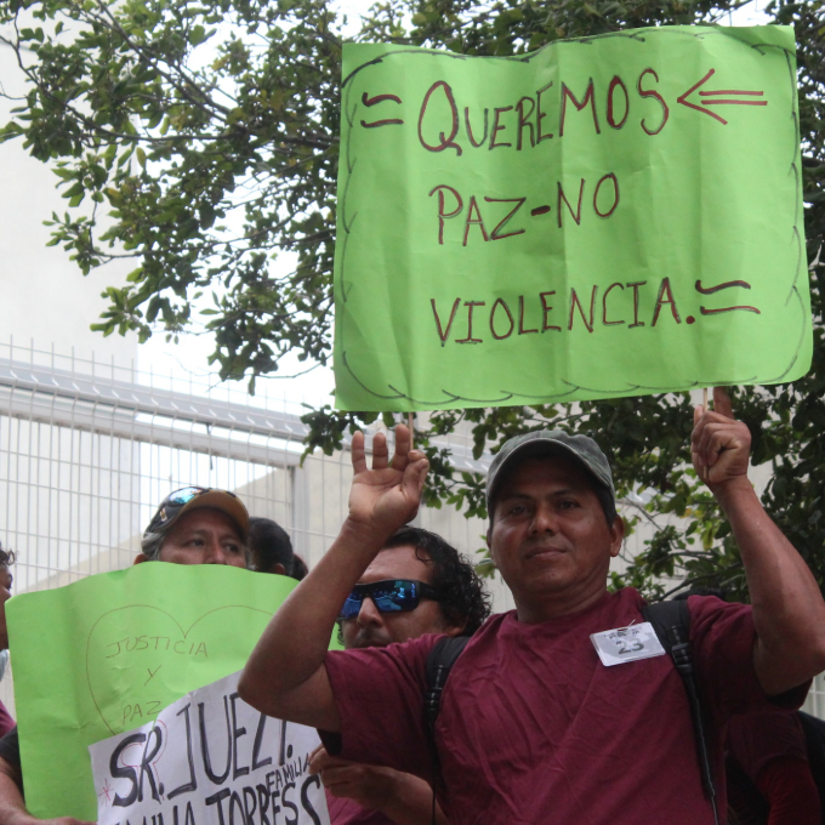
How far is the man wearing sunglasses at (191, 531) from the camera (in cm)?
453.9
